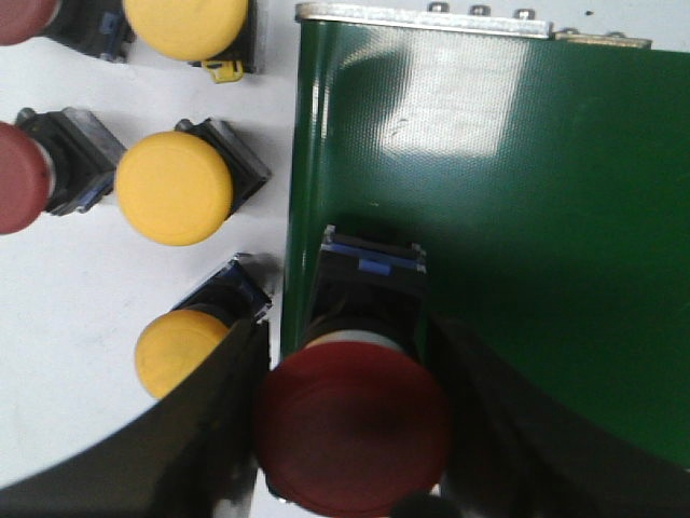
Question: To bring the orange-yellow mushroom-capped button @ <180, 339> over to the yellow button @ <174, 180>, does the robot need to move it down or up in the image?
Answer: Up.

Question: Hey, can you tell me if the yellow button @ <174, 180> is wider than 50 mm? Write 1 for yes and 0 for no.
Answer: 0

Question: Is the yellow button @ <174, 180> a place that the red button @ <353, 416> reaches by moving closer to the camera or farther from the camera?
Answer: Farther.

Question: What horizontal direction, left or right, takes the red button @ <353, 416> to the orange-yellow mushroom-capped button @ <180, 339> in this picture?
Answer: Left.

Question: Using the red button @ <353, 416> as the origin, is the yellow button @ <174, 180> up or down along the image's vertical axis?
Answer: Up.

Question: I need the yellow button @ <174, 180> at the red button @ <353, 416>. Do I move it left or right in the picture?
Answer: Right.

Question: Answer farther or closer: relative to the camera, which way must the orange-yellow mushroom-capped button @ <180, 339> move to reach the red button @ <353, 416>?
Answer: Closer.

